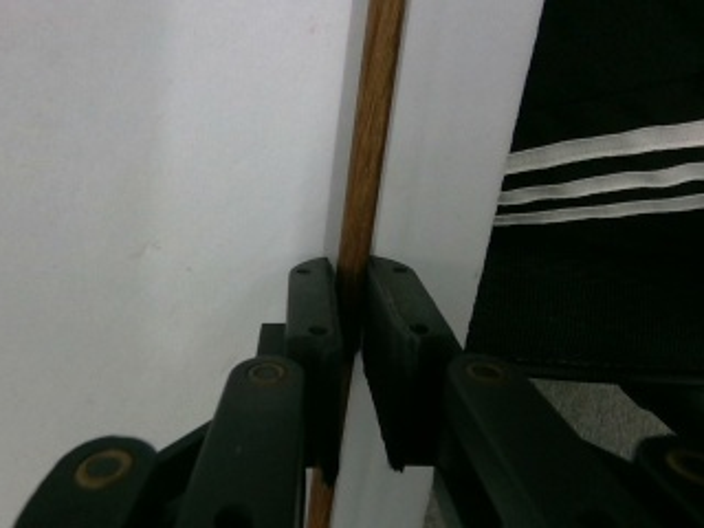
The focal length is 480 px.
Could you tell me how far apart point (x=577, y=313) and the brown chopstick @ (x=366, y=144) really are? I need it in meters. 0.180 m
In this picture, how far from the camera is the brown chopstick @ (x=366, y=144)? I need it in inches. 4.0 in
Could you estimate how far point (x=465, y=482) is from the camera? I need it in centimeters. 6.8 cm
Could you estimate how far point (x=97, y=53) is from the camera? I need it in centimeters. 9.2 cm
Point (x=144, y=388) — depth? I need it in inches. 4.3 in
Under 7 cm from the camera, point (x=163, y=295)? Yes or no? no
